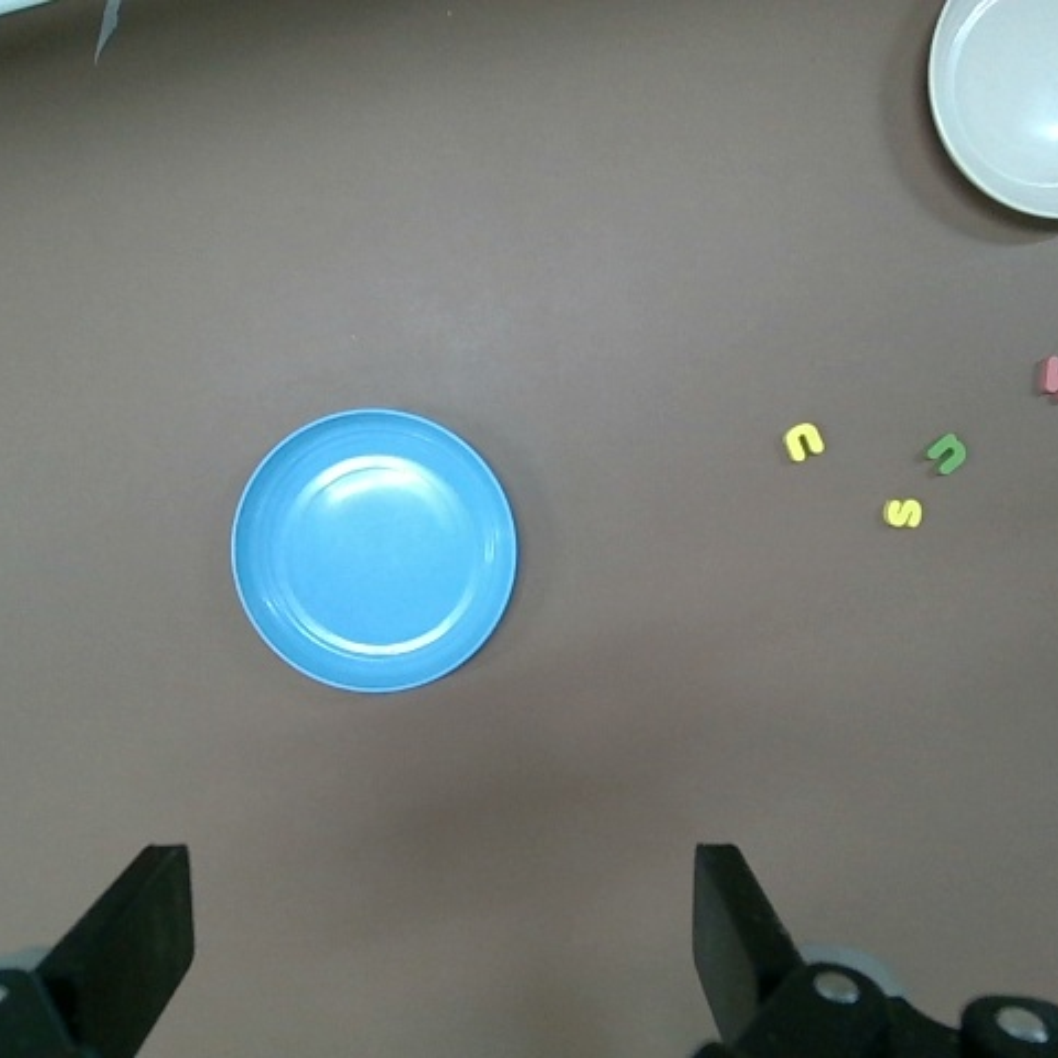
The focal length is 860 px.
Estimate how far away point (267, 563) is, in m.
0.604
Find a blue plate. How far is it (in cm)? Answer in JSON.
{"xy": [375, 552], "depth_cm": 61.0}
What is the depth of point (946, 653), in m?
0.627
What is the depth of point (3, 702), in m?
0.623
